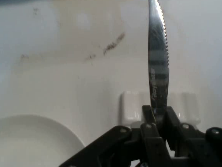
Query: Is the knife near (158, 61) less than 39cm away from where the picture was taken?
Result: yes
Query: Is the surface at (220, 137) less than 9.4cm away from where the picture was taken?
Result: no
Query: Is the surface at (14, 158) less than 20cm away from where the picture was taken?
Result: no
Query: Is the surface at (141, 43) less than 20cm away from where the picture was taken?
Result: no
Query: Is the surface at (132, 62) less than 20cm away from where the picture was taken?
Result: no
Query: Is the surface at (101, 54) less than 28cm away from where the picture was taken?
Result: no
